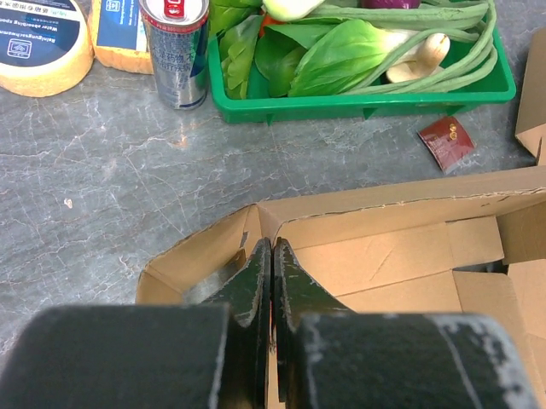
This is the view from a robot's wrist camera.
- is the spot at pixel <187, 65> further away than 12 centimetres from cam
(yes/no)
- yes
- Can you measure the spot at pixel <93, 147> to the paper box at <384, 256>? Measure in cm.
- approximately 33.4 centimetres
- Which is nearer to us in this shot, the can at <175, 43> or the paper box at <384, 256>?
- the can
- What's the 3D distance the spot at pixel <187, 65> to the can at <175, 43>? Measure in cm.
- approximately 3.0 centimetres
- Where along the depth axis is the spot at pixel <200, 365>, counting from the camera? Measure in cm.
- approximately 3.2 centimetres
